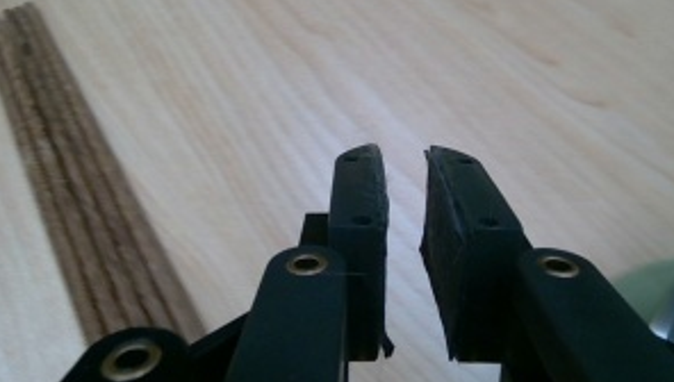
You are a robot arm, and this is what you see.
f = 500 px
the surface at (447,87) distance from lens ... 241 millimeters
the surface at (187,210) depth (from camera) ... 203 millimeters
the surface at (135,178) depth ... 208 millimeters
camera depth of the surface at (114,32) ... 244 millimeters
